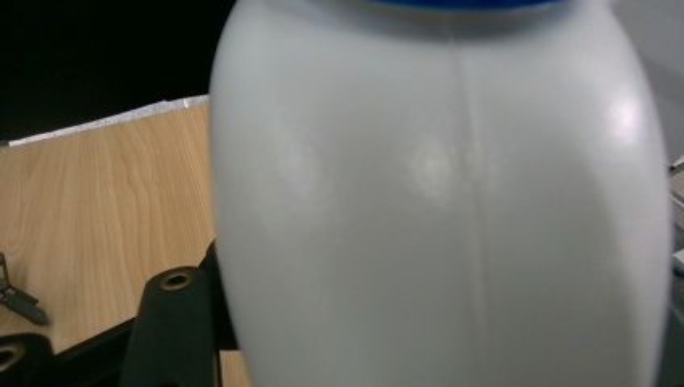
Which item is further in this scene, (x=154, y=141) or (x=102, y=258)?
(x=154, y=141)

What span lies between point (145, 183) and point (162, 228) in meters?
0.075

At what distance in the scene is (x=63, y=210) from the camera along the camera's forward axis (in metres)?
0.382

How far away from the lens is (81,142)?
451 millimetres

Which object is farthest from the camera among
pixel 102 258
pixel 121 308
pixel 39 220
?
pixel 39 220

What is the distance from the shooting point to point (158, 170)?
0.423 m

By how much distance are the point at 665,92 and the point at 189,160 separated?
4.822 feet

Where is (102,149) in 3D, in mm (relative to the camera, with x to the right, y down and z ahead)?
(-306, -56, 445)

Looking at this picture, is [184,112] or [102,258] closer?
[102,258]

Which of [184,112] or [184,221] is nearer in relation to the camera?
[184,221]

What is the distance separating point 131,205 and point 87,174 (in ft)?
0.271

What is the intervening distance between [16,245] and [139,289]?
0.147 m

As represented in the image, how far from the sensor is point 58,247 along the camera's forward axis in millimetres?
352

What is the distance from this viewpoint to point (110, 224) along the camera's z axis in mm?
371

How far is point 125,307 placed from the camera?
31.4cm

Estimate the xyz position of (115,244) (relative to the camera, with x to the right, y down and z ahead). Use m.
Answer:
(-0.231, 0.052, 0.355)

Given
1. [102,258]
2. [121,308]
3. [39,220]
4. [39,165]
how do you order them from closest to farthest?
1. [121,308]
2. [102,258]
3. [39,220]
4. [39,165]

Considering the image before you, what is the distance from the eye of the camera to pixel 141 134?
0.464m

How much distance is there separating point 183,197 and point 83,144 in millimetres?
177

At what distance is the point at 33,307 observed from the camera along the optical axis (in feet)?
0.950

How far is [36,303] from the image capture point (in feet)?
0.966

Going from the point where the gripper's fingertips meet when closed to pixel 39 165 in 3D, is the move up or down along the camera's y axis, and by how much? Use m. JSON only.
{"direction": "up", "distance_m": 0.040}

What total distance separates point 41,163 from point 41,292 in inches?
7.43

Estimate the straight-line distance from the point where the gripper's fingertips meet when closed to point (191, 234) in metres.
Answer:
0.305

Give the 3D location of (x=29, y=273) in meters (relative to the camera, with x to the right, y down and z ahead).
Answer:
(-0.299, 0.077, 0.334)

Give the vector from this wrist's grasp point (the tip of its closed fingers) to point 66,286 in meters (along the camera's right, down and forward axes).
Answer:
(-0.266, 0.081, 0.214)
